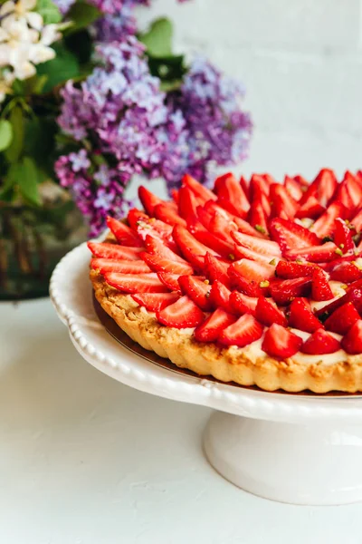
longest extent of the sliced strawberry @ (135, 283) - 3.8 cm.
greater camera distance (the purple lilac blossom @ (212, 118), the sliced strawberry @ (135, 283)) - The purple lilac blossom.
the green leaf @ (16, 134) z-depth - 82.3 cm.
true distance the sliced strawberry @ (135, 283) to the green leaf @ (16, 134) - 19.6 cm.
